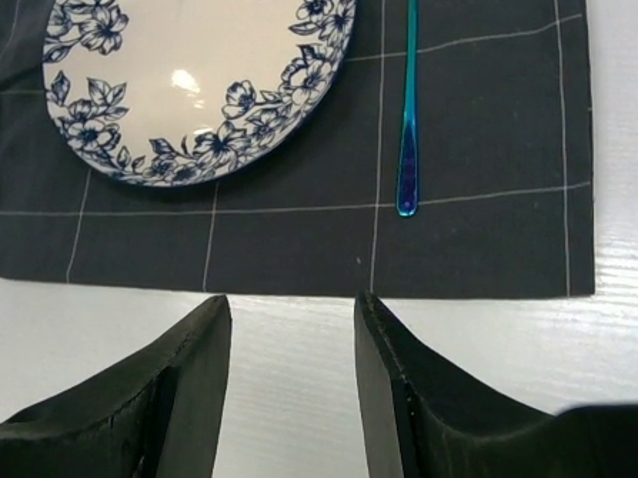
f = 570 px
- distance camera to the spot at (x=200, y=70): 35 cm
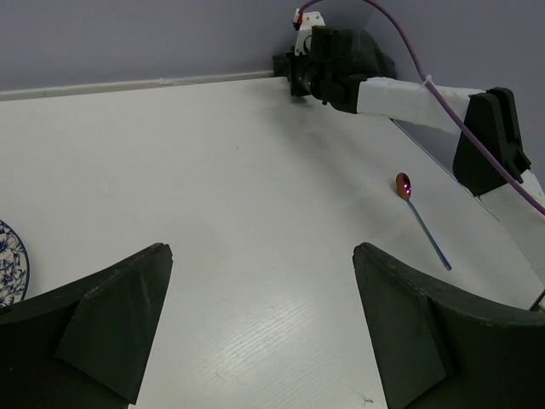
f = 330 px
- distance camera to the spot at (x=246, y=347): 39 cm
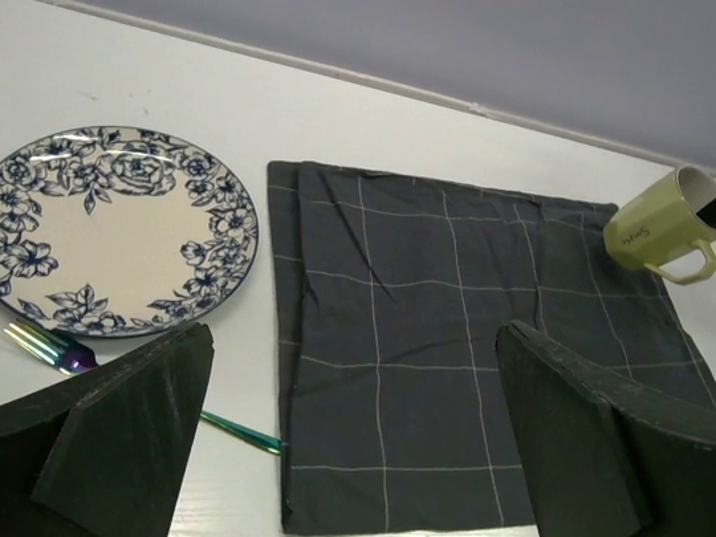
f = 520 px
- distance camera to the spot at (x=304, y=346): 43 cm
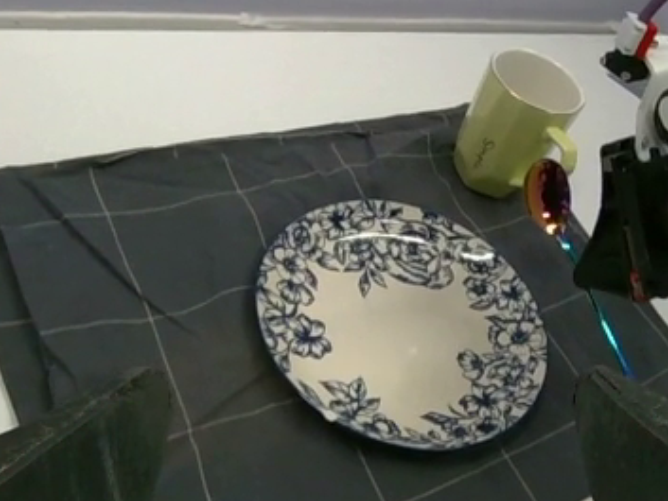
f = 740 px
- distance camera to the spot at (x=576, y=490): 48 cm
